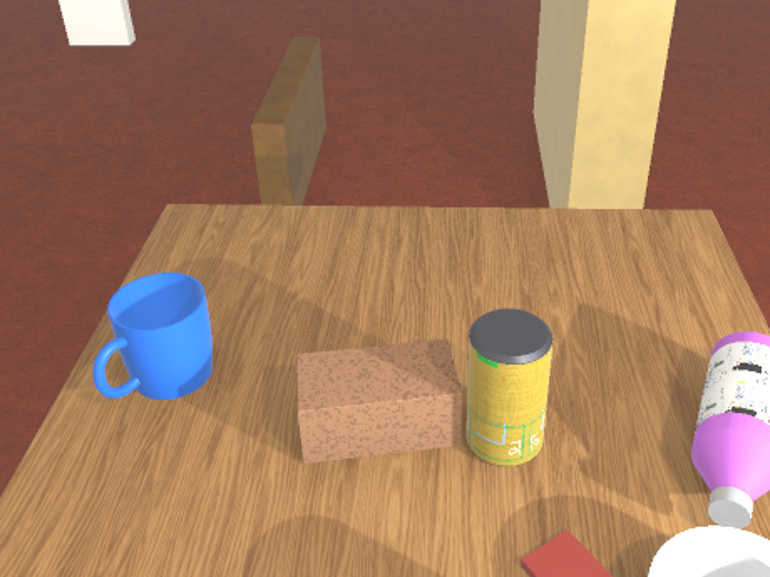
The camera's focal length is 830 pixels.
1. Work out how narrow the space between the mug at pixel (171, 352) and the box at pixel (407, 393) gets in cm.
9.4
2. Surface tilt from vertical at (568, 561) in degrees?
90
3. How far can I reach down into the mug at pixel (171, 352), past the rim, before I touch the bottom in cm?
8.0
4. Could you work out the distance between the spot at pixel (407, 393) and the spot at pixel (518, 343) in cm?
10.6
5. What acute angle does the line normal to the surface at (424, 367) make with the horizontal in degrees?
90
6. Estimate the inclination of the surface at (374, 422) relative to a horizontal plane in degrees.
90
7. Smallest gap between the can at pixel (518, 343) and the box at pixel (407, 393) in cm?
0.5
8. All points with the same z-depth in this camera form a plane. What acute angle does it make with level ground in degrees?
53
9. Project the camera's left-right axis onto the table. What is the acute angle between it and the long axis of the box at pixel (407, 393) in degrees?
6
